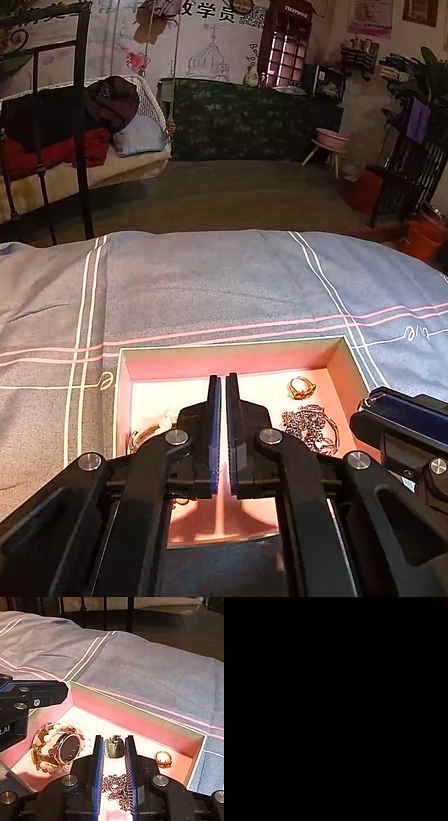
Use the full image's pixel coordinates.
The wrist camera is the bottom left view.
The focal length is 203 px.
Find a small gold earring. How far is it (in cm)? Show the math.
Location: (114, 748)
Edge pixels: (113, 735), (116, 758)
Size in the image = √((116 - 113)² + (758 - 735)²) = 23 px
Actual size ≈ 1.5 cm
Distance = focal length × actual size / size in the image = 203 × 1.5 / 23 = 13.2 cm
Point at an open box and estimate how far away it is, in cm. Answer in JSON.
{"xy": [130, 714], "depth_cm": 25.8}
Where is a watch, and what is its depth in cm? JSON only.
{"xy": [69, 748], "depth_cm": 23.1}
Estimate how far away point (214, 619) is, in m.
1.89
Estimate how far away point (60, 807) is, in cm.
6.0
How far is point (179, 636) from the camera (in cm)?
157.2
